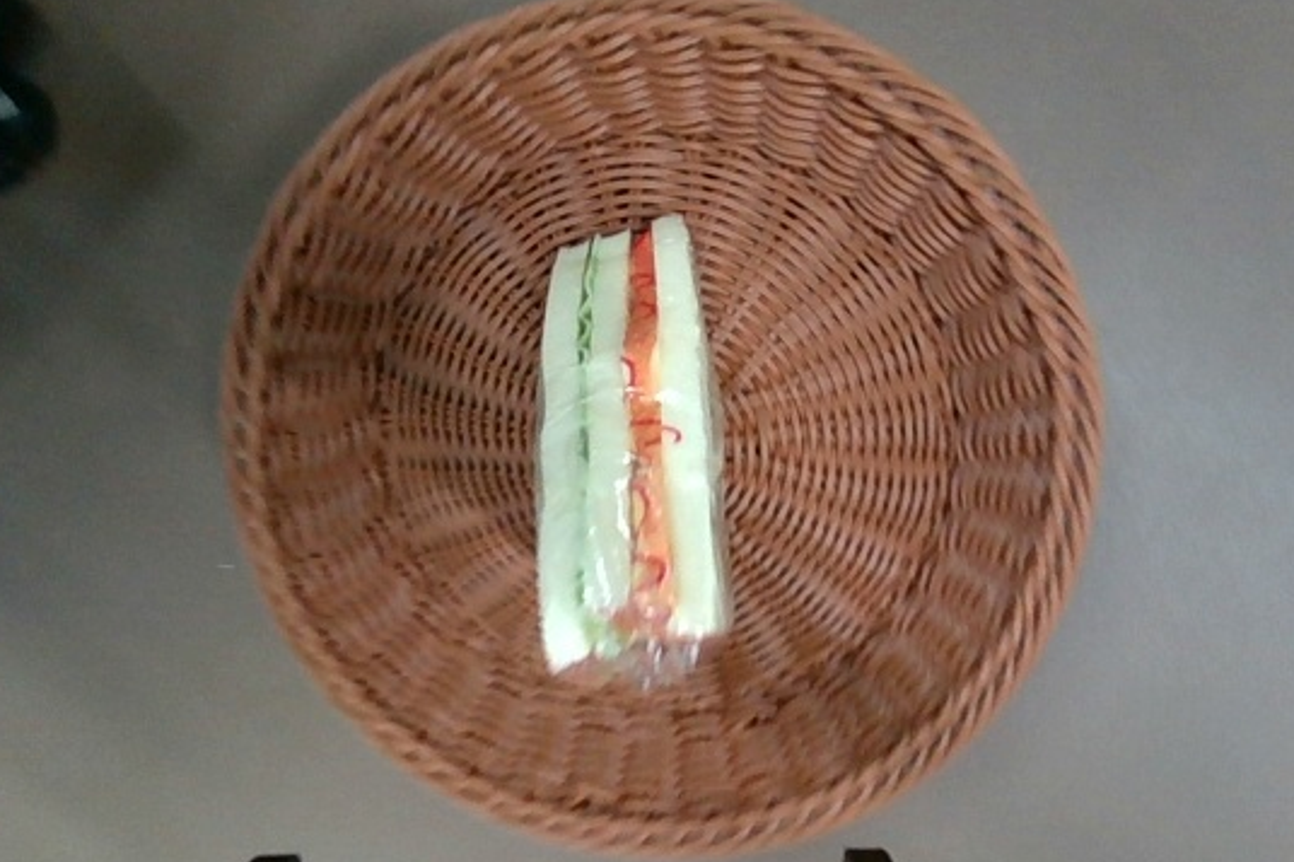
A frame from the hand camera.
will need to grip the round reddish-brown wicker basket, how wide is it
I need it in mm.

Roughly 288 millimetres.

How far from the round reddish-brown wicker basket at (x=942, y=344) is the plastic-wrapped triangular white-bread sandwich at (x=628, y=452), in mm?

Close to 135 millimetres.

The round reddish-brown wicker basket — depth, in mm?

Looks like 337 millimetres.

